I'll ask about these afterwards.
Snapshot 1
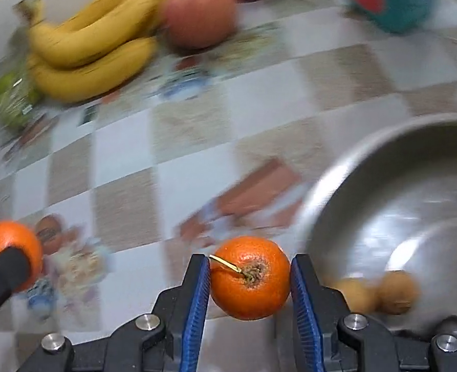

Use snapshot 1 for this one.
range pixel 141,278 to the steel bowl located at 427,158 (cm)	21.6
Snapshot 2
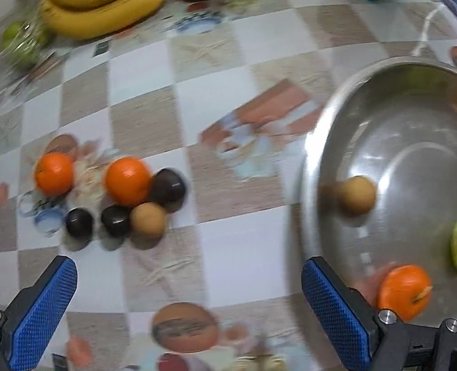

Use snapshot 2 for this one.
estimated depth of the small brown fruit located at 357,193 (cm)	16.3
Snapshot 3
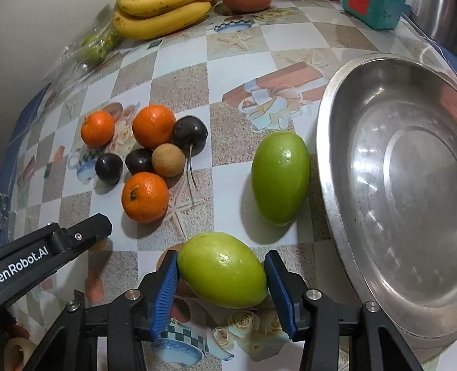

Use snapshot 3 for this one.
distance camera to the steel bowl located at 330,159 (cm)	10.5
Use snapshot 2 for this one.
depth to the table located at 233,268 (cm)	18.5
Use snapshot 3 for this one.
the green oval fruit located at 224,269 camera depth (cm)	9.3
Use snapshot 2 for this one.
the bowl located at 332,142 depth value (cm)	17.0
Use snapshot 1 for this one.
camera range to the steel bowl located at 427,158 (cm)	17.0
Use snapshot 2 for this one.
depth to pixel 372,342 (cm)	6.3
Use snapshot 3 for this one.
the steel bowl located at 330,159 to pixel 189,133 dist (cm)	9.8
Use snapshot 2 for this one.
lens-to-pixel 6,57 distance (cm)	24.6
